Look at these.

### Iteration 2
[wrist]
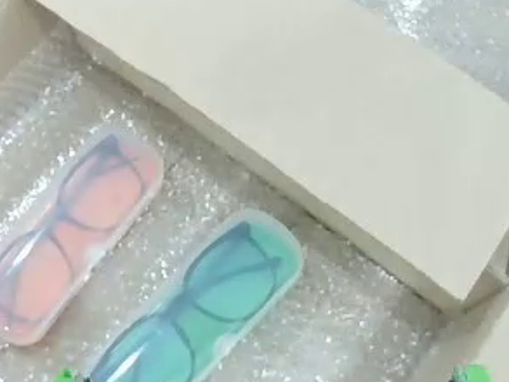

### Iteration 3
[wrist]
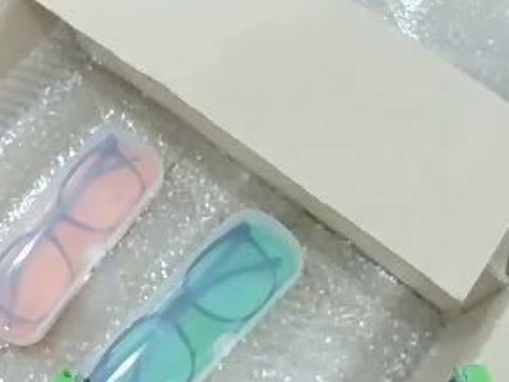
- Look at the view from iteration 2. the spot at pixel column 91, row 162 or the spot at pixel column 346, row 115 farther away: spot at pixel column 91, row 162
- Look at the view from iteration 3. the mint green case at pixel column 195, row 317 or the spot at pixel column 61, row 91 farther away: spot at pixel column 61, row 91
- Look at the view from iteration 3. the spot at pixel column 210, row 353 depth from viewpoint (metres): 0.37
